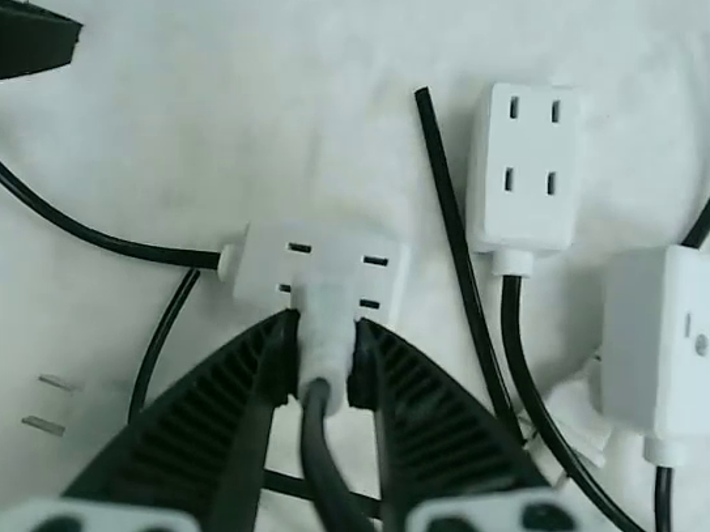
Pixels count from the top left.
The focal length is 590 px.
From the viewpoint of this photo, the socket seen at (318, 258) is seventeen centimetres away.
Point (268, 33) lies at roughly twenty-one centimetres from the camera.
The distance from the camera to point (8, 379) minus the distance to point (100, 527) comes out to eleven centimetres.
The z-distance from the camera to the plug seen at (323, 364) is twelve centimetres.
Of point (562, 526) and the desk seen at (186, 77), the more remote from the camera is the desk seen at (186, 77).
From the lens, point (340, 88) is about twenty-one centimetres away.
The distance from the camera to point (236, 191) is twenty centimetres.
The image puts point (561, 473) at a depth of eighteen centimetres.
